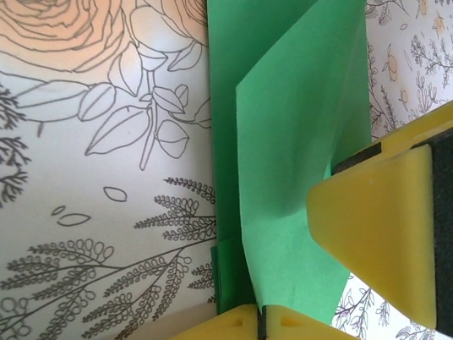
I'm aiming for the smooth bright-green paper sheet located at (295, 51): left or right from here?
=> Right.
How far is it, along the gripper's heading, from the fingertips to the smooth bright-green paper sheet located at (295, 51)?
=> 5.1 cm.
